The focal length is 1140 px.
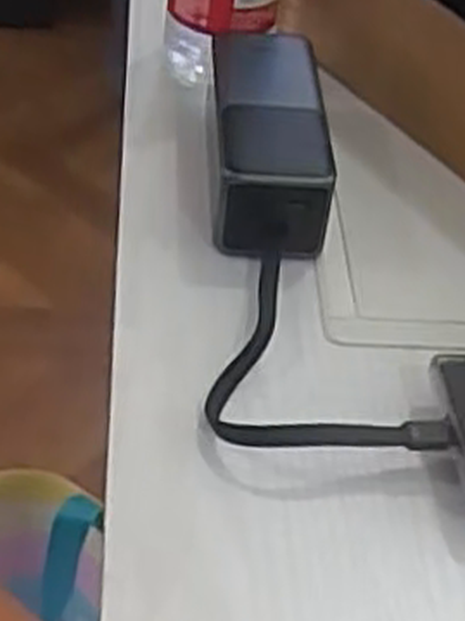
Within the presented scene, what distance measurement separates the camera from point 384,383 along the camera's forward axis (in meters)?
0.49

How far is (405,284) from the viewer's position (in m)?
0.53

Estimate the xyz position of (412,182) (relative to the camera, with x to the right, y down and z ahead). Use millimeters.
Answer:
(95, -68, 600)

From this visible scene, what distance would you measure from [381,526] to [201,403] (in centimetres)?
8.5

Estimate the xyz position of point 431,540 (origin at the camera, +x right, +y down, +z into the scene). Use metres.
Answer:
(0.075, 0.086, 0.430)

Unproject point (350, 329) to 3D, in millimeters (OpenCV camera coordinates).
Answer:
(52, 8, 507)

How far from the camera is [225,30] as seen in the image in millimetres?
586

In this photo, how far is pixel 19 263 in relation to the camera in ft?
4.92

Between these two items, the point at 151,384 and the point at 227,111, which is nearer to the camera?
the point at 151,384

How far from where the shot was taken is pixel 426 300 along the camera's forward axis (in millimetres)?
520

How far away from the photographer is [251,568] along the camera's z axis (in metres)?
0.42

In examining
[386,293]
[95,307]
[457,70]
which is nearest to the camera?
[386,293]

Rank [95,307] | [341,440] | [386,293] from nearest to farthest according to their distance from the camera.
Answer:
[341,440]
[386,293]
[95,307]

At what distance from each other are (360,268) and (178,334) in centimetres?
9.5

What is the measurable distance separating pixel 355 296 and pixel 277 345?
0.06 m

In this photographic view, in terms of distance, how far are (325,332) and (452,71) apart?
171 mm

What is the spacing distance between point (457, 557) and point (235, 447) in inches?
3.64

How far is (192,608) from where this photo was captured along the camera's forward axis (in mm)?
405

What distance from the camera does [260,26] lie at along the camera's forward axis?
1.962 ft

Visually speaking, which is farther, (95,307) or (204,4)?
(95,307)

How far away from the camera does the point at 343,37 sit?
634mm

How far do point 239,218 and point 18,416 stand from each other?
34.35 inches

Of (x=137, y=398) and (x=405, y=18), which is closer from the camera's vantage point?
(x=137, y=398)
